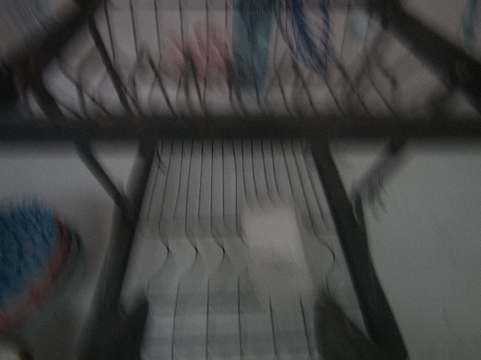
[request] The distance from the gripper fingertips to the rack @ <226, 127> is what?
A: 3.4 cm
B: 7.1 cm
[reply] B
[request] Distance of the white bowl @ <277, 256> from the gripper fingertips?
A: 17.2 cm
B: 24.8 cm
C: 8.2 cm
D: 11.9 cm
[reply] D
